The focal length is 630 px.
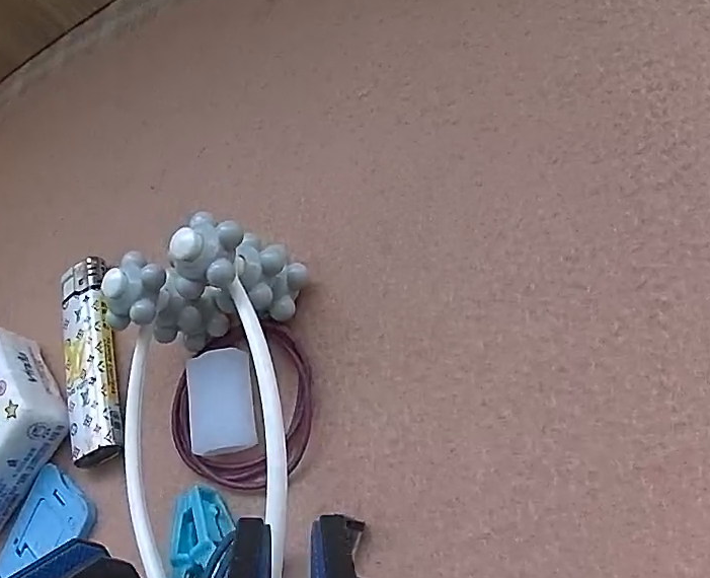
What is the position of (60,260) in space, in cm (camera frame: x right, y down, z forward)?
(-13.1, -1.6, 25.9)

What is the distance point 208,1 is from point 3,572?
0.898ft

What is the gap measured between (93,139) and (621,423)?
26.2 cm

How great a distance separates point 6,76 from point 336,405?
0.382 meters

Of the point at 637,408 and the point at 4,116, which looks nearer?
the point at 637,408

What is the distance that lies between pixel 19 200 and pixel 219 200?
15.7 cm

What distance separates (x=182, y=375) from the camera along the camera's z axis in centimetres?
19.4

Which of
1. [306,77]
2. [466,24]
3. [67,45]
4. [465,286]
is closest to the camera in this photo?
[465,286]

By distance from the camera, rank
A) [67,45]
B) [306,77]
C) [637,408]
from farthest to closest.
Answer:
1. [67,45]
2. [306,77]
3. [637,408]

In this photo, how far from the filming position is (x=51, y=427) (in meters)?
0.203

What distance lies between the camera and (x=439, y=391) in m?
0.155

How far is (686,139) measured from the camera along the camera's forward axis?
0.480ft

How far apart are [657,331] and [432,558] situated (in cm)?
7.6

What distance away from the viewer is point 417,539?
0.470 ft

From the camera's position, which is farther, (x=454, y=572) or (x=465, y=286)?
(x=465, y=286)

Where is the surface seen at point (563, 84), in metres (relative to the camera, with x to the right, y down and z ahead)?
(0.061, -0.061, 0.169)

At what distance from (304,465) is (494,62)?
0.134 m

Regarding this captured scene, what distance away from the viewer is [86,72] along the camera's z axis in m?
0.318

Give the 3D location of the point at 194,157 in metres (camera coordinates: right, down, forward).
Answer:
(-0.061, -0.052, 0.236)

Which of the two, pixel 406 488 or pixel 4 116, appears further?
pixel 4 116

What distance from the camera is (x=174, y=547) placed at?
161 mm

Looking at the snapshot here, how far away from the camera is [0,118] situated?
14.31 inches

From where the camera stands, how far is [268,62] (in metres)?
0.236
